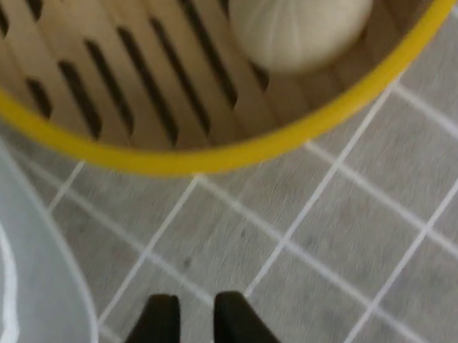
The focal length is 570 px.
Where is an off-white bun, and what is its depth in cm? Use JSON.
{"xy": [300, 8], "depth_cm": 20.1}
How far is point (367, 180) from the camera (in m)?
0.26
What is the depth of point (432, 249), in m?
0.26
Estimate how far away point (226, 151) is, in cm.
19.8
